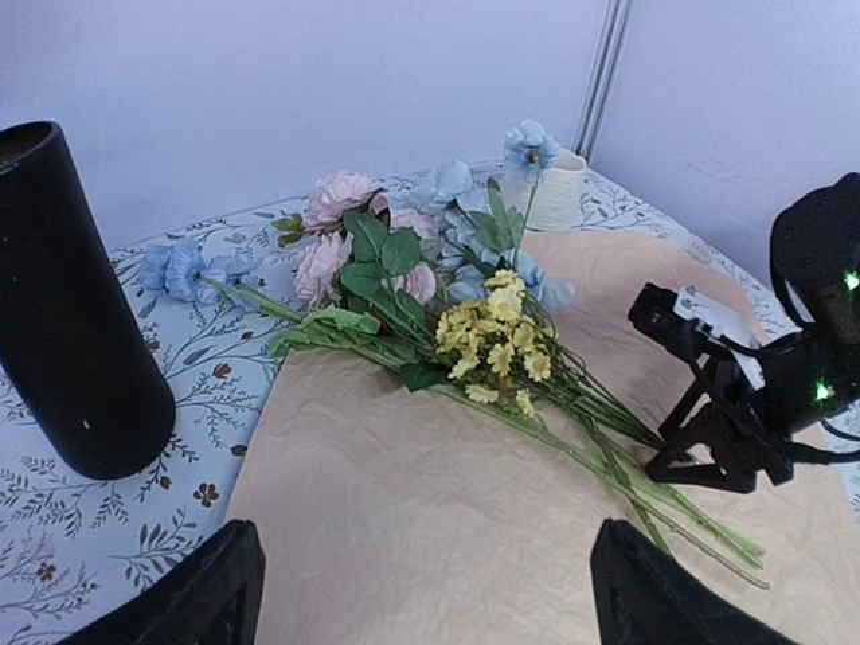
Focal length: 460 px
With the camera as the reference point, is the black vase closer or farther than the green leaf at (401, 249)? Closer
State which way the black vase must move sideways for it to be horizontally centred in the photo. Right
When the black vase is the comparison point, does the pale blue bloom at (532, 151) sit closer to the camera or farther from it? Farther
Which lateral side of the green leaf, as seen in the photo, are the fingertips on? Right
